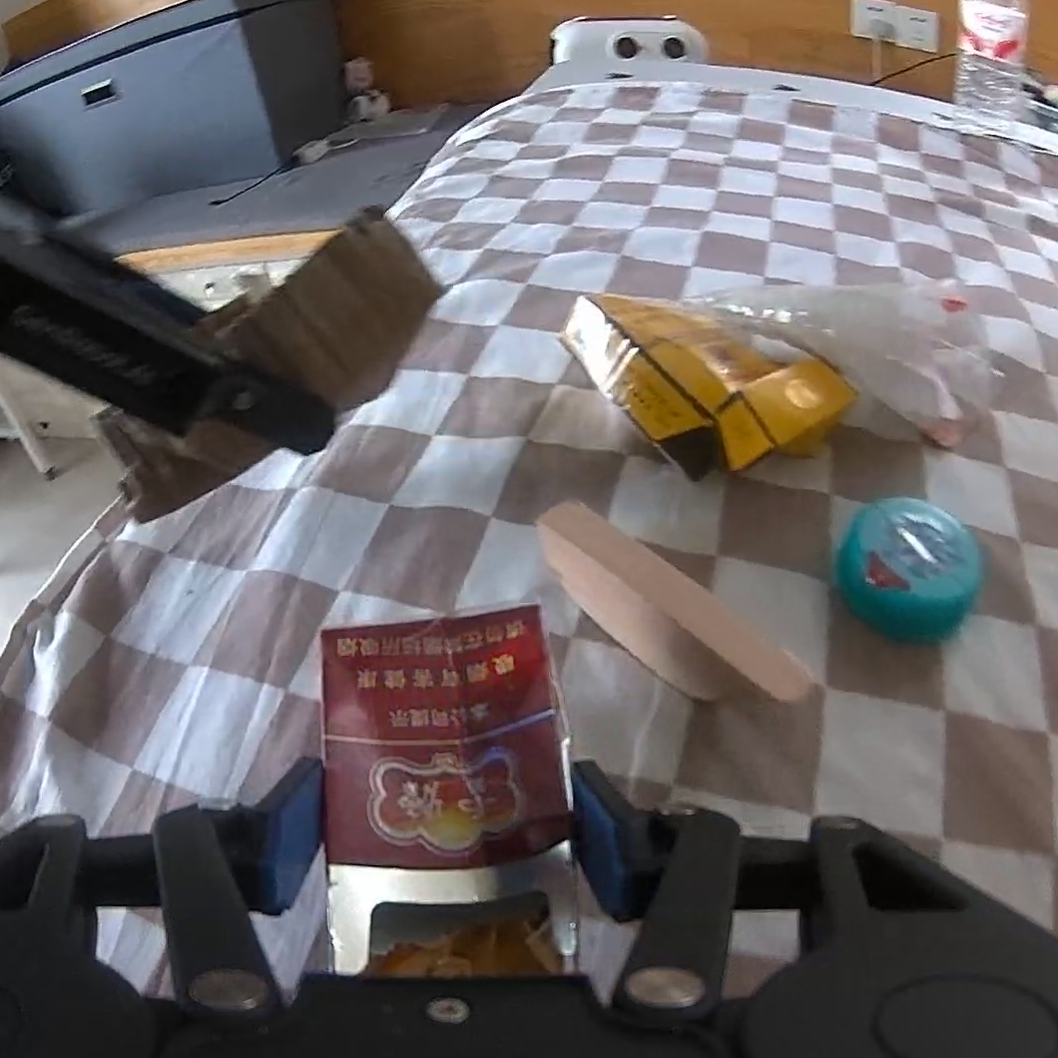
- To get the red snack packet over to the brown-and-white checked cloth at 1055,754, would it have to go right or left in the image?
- right
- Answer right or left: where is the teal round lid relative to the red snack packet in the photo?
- right
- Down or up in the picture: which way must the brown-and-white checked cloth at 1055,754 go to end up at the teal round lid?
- up
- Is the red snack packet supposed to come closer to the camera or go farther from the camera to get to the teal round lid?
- farther
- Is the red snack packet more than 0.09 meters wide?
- no
